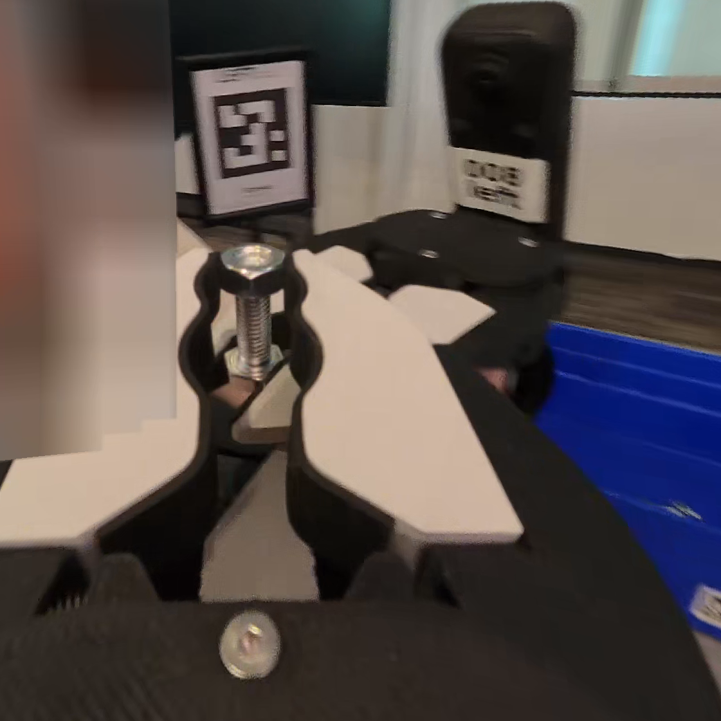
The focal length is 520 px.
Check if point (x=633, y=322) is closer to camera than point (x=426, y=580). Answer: no
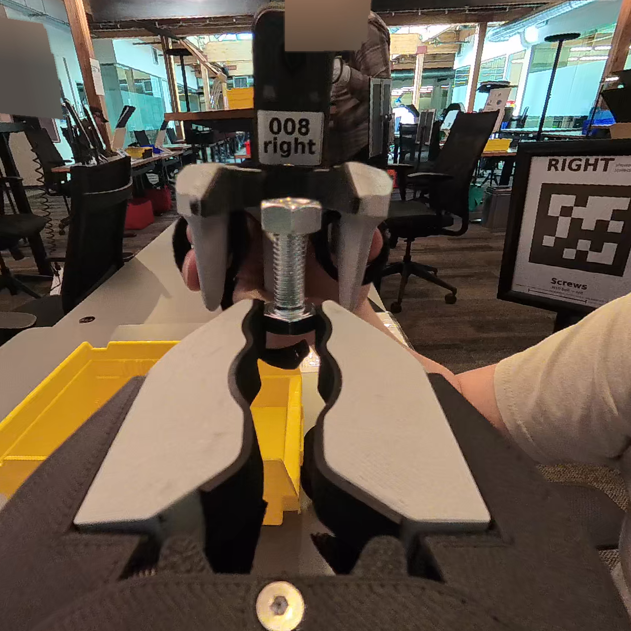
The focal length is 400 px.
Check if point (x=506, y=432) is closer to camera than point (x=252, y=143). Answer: no
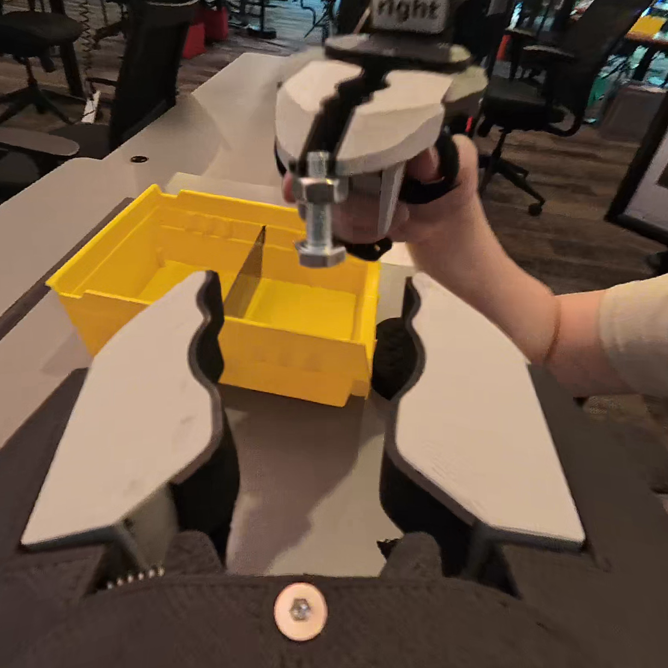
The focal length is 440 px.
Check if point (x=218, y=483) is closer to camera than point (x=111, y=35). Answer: yes
